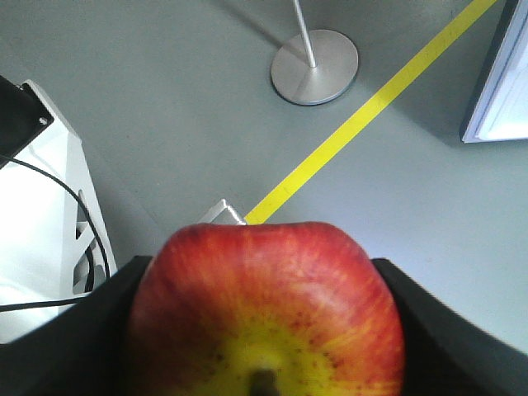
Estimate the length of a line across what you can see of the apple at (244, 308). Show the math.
Actual span ≈ 6.1 cm
Edge pixels: (131, 308), (396, 308)
Apparent span = 396 - 131 = 265 px
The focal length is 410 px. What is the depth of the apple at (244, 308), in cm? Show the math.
Distance = focal length · actual span / apparent span = 410 · 6.1 / 265 = 9.4 cm
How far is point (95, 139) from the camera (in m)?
1.430
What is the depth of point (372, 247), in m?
1.060
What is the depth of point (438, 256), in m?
1.015
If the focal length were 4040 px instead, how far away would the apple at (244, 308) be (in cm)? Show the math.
Distance = focal length · actual span / apparent span = 4040 · 6.1 / 265 = 93.0 cm
